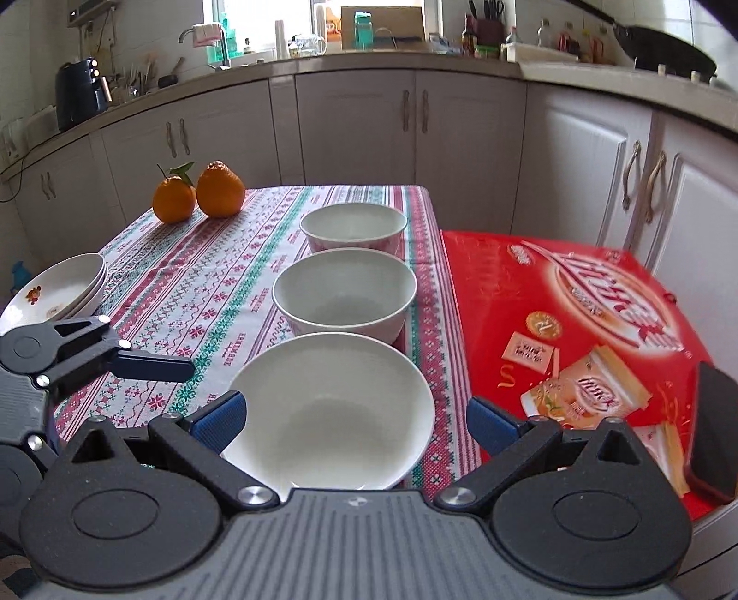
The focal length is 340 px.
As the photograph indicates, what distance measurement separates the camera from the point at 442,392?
0.785 feet

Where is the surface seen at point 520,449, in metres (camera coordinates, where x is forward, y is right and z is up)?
(0.073, 0.040, -0.032)

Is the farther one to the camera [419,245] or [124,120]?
[124,120]

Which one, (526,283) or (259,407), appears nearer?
(259,407)

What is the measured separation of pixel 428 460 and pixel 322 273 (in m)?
0.179

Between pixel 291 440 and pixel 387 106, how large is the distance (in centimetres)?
107.8

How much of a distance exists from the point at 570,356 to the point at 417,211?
0.316m

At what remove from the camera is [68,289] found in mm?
365

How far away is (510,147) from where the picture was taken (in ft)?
3.265

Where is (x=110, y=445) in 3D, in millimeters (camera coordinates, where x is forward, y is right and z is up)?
(63, -60, -31)

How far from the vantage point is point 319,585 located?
3.5 centimetres

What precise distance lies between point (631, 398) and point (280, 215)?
1.694 ft

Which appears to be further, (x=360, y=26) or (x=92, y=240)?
(x=92, y=240)

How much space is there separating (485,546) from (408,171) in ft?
3.904

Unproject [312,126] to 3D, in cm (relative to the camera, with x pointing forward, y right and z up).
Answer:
(100.3, -14.9, 62.8)

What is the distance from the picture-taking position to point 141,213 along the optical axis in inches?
47.03

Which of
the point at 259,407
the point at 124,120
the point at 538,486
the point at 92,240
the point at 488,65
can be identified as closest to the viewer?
the point at 538,486

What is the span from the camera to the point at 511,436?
0.313 feet

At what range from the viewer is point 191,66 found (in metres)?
1.185

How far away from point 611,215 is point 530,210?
1.577 feet

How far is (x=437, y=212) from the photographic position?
1.182 meters

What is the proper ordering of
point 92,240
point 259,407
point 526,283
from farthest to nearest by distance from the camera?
point 92,240 > point 526,283 > point 259,407

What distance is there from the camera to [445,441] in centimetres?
20.7
